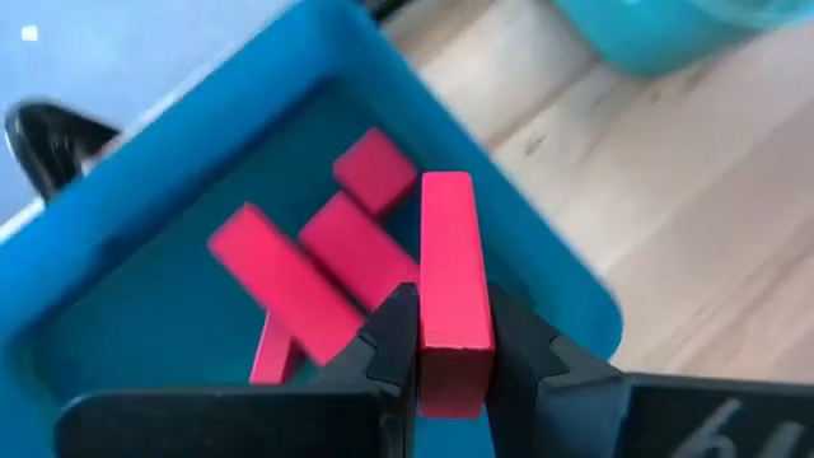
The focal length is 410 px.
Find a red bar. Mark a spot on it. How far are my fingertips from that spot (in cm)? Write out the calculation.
Where the fingertips would meet: at (447, 305), depth: about 11.0 cm
Red bar: at (453, 275), depth: about 9.0 cm
Forward = object depth - fingertip depth = 9.0 - 11.0 = -2.0 cm
Right of the fingertips: about -0.1 cm
Down from the fingertips: about -1.0 cm
Distance = sqrt(forward^2 + right^2 + down^2) = sqrt((-2.0)^2 + (-0.1)^2 + (-1.0)^2) = 2.2 cm
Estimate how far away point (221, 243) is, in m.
0.176
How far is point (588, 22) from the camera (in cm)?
20.9
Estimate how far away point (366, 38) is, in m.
0.173
